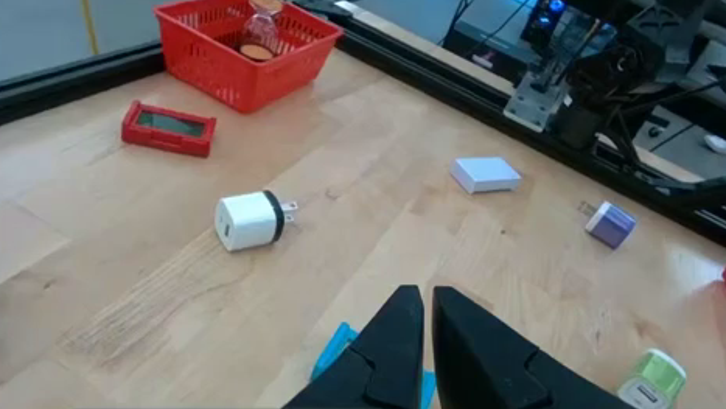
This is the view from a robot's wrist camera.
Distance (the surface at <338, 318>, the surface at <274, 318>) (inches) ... 1.5
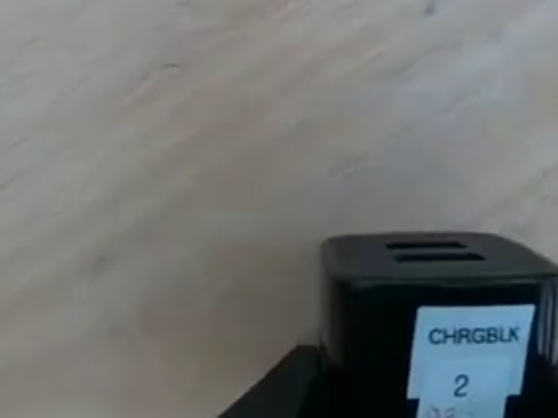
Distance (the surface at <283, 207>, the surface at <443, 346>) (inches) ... 1.4
